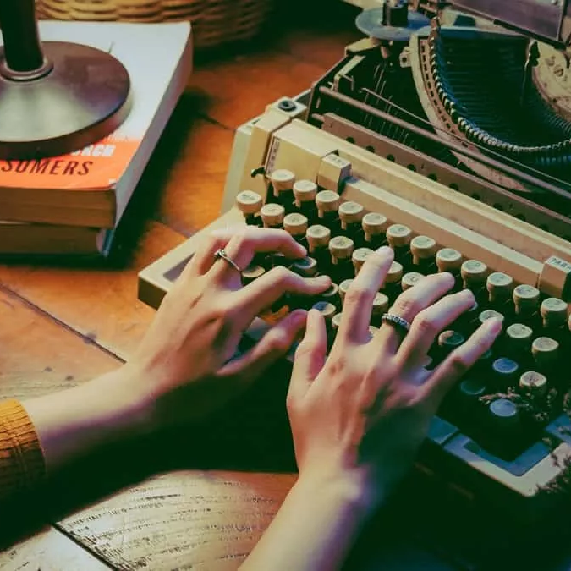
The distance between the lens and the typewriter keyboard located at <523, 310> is 4.0 ft.
